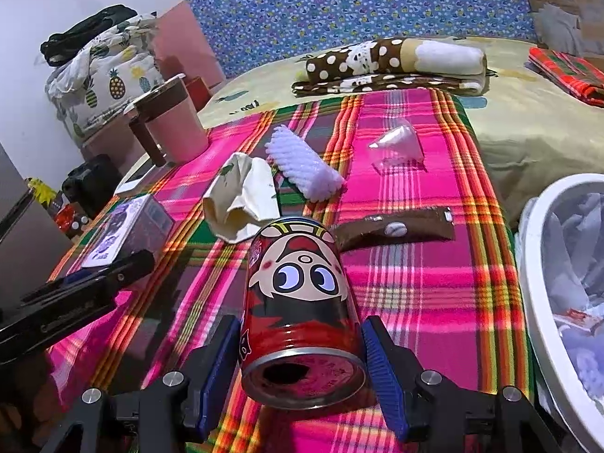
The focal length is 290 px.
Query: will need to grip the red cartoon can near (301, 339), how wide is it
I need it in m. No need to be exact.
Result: Around 0.04 meters across.
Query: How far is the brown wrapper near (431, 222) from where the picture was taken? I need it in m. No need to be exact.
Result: It's roughly 0.17 meters from the lens.
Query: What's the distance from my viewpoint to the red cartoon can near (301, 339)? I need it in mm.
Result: Close to 90 millimeters.
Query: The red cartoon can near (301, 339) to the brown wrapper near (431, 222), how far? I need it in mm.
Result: Estimated: 125 millimeters.
